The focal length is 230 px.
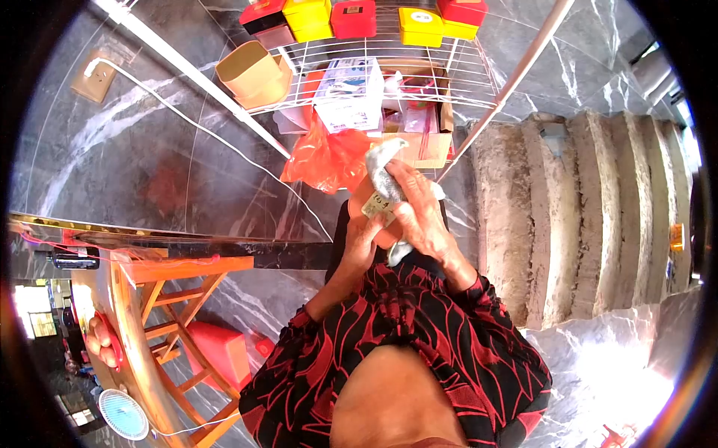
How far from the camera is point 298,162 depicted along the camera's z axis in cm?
50.0

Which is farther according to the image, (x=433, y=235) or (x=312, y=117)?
(x=312, y=117)

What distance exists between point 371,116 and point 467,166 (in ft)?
2.905

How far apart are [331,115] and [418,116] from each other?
0.260 m

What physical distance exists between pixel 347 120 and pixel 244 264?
99.7cm

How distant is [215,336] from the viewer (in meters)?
1.084

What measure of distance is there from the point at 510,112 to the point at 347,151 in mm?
1014

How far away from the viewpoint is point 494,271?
993 millimetres

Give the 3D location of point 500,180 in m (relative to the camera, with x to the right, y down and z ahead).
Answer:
(0.753, -0.233, 1.039)

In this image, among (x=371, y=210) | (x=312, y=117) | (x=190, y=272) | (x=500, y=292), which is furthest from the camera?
(x=500, y=292)

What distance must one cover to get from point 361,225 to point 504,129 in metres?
1.213

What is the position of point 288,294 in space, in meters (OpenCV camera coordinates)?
(-0.374, 0.376, 1.163)

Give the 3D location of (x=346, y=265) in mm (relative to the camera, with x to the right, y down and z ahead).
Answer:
(-20, 67, 371)

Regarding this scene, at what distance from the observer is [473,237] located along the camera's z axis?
1120 millimetres

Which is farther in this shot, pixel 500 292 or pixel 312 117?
pixel 500 292

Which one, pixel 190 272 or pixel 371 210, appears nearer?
pixel 371 210

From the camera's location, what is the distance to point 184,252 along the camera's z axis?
1.285 meters

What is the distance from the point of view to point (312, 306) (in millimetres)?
391

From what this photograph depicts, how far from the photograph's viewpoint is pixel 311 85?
0.481 meters

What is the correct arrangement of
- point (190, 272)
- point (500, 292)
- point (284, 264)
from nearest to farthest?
point (190, 272) → point (500, 292) → point (284, 264)

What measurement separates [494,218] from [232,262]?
1333mm

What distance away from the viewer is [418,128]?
55.1 cm

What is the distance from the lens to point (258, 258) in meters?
1.264
